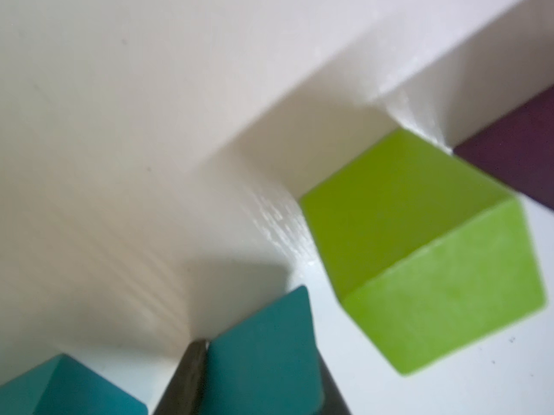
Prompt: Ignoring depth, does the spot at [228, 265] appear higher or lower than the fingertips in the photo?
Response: higher

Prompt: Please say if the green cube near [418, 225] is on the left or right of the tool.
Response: right

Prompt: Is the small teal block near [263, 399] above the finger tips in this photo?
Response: no

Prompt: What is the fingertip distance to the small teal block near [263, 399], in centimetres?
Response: 3.0 centimetres

